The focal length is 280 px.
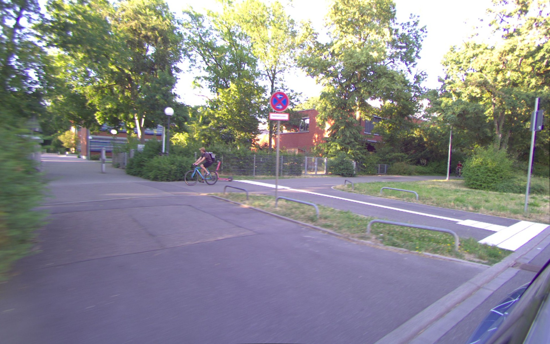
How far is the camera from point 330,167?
24.3 m

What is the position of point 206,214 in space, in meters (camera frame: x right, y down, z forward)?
(-1.58, 1.07, 6.96)

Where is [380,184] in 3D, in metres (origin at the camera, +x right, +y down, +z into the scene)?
(5.60, 0.80, 14.57)

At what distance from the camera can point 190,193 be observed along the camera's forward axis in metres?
10.3

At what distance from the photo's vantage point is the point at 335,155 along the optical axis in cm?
2409

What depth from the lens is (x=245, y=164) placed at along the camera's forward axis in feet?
63.5

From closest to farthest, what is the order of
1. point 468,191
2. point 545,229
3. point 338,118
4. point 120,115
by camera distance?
point 545,229, point 468,191, point 338,118, point 120,115

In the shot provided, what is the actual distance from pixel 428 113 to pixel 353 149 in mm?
8508

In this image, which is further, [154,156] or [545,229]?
[154,156]

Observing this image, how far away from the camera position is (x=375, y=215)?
7452 mm

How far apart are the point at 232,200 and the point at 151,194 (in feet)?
9.34

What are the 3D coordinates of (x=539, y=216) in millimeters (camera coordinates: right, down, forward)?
(7950, 1370, 8418)

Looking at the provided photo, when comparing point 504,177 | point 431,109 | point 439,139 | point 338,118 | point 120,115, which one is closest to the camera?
point 504,177

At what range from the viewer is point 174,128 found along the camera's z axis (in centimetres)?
1781

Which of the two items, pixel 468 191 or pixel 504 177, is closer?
pixel 468 191

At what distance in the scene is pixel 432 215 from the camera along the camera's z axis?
26.7ft

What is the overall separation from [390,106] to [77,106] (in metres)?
35.7

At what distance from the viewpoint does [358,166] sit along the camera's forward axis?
2739 cm

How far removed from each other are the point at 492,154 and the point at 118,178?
20648mm

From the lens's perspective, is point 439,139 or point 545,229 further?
point 439,139

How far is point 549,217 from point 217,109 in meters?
29.6

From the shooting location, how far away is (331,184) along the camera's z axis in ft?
50.3

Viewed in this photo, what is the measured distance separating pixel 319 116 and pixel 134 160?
16267 millimetres
